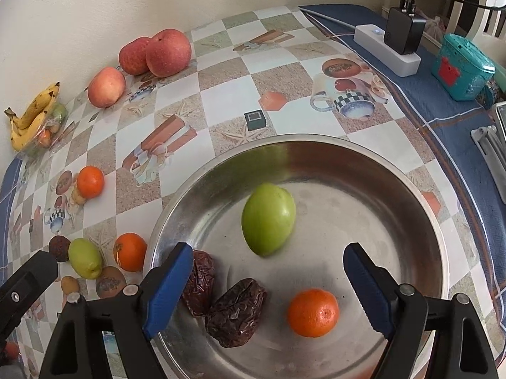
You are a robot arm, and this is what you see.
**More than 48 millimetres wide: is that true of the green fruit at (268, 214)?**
Nope.

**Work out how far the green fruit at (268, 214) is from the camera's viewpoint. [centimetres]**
14.9

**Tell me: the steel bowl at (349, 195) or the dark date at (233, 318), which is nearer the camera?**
dark date

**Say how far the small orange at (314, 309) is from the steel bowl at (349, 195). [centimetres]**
9.8

